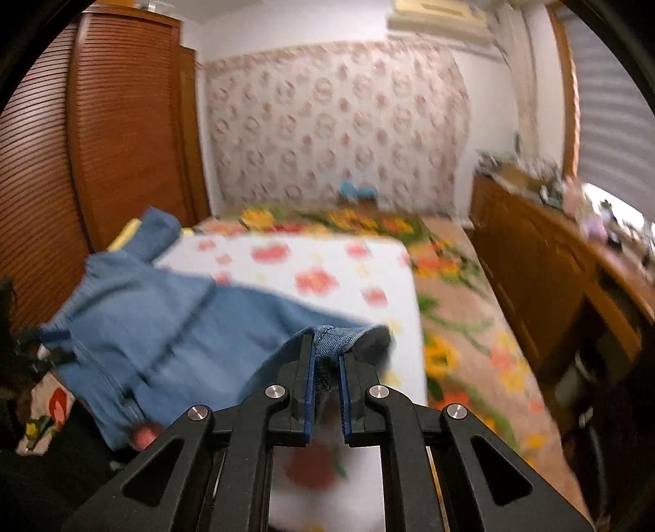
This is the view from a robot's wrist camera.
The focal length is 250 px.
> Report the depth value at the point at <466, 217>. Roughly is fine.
around 200 cm
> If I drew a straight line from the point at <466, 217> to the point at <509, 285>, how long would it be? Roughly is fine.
around 97 cm
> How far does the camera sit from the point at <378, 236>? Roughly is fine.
around 132 cm
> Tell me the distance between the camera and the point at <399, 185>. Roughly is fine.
around 200 cm
